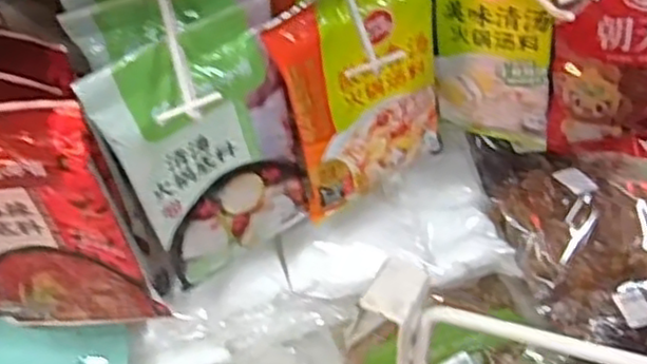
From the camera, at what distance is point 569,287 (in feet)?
2.433

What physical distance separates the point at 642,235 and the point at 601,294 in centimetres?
8.0

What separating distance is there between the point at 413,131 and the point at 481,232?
0.151 m

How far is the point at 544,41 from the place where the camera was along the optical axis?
0.648 metres

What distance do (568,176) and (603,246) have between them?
0.081 metres

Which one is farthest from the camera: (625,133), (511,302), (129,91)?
(511,302)

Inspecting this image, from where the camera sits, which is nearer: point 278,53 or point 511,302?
point 278,53

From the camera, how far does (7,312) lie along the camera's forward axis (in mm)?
668

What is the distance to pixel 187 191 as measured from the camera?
0.603 m

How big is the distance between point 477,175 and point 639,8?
301mm

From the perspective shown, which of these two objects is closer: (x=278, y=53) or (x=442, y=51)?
(x=278, y=53)

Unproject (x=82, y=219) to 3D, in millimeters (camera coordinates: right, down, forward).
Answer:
(-179, 28, 566)

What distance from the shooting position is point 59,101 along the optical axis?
20.24 inches

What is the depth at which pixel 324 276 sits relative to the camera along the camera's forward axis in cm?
74.5

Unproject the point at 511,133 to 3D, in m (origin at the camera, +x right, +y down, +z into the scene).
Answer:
(0.194, -0.050, 0.745)

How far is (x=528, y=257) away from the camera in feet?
2.418

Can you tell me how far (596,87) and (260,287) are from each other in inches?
14.47

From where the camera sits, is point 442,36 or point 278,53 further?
point 442,36

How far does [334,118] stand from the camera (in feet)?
2.074

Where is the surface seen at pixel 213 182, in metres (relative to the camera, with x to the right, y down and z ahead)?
(-0.089, 0.000, 0.617)

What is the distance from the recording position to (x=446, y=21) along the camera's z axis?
2.228 feet

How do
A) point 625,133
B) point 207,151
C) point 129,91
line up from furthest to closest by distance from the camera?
1. point 625,133
2. point 207,151
3. point 129,91

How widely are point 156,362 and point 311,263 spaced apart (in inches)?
7.28
